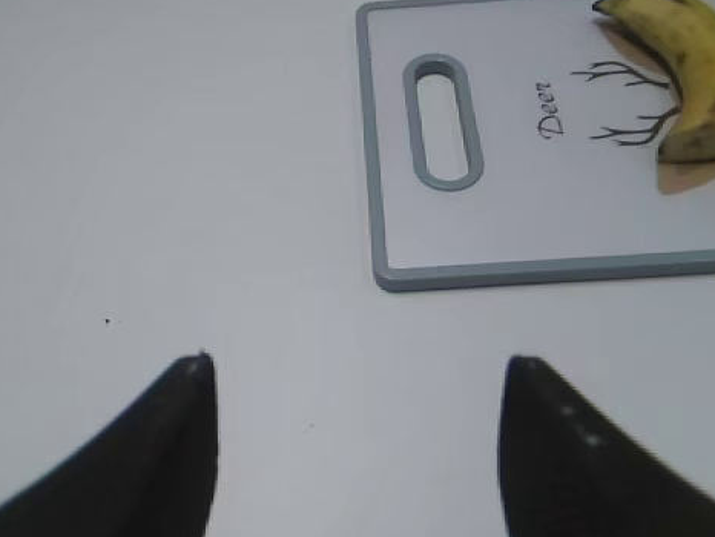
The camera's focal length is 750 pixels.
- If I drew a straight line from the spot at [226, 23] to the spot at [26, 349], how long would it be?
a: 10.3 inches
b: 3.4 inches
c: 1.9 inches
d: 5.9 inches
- a
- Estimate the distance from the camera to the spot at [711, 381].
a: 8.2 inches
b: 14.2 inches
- b
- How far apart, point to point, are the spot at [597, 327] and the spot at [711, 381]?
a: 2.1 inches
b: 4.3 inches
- a
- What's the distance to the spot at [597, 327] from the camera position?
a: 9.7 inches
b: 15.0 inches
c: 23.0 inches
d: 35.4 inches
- b
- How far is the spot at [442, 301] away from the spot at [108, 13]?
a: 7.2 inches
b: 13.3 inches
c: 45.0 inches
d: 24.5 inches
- b
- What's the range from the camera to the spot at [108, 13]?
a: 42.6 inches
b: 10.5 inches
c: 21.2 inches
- c
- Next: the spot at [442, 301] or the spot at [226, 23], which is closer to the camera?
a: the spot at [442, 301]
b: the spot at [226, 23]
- a
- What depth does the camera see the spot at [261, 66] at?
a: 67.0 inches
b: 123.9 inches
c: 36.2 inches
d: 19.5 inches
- d
